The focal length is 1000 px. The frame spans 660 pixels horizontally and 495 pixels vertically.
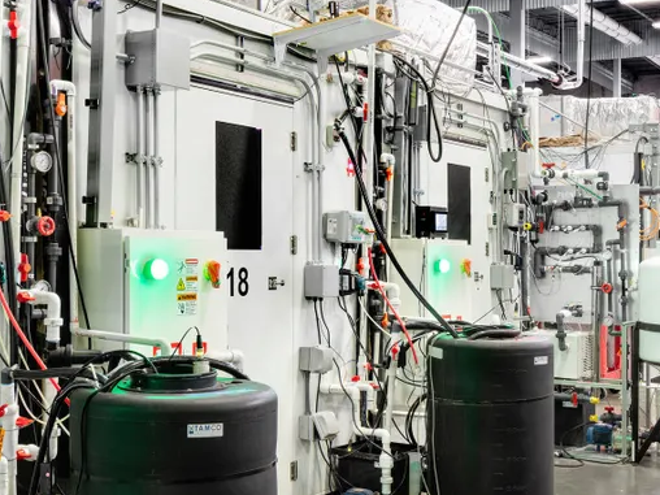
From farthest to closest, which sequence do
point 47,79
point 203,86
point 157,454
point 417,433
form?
point 417,433, point 203,86, point 47,79, point 157,454

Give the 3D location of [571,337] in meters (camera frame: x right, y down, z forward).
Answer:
(1.69, 0.63, 7.06)

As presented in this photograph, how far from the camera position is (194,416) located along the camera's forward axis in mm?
2686

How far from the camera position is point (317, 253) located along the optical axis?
17.3 feet

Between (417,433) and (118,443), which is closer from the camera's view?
(118,443)

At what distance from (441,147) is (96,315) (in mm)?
2817

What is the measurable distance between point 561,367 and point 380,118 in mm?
2516

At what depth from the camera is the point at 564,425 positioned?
7093 mm

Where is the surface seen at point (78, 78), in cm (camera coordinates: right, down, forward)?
(-98, -66, 386)

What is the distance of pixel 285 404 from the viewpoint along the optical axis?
5067 mm

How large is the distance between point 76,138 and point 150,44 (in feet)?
1.66

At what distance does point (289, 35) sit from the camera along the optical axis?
4.75 meters

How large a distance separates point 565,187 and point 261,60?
3.28 meters

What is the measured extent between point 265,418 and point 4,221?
1.22m

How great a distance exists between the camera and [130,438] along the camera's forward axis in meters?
2.68

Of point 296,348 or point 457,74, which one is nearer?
point 296,348

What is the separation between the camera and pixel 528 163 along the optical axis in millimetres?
7237

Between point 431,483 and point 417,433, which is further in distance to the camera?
point 417,433

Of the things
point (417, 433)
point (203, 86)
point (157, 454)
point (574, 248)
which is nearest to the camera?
point (157, 454)

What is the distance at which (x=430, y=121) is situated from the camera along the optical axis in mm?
6149

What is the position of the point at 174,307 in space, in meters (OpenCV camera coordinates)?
(-0.61, 0.24, 3.91)

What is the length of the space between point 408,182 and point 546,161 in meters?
3.02

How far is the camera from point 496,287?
23.1ft
